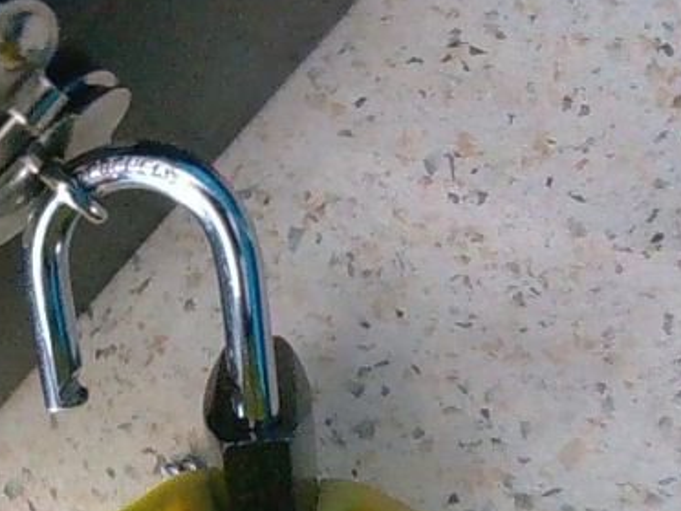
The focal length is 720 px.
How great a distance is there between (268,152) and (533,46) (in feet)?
0.168

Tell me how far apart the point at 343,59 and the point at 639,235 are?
0.061 metres

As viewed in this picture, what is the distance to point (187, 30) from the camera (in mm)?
88

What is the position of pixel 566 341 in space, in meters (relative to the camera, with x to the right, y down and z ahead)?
(0.039, 0.015, 0.128)

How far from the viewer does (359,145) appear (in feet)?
0.428

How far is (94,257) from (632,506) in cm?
9.9

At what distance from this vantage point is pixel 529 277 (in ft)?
0.422

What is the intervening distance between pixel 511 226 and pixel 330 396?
0.044m

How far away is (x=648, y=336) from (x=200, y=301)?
0.255 feet

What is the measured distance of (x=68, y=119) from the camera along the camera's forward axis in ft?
0.236

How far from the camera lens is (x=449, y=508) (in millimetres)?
125

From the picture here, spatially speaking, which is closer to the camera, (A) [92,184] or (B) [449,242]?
(A) [92,184]

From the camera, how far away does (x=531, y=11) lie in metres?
0.133

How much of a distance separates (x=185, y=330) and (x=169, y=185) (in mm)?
59

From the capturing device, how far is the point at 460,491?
12.5cm

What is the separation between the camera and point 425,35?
13.2cm

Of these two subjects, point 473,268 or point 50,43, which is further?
point 473,268

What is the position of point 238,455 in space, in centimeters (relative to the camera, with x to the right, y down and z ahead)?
(-1.1, 2.1, 7.5)

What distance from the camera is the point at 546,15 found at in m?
0.133

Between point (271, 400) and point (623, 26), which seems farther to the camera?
point (623, 26)

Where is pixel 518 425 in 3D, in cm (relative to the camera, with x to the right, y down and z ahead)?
(3.0, 2.9, 12.6)
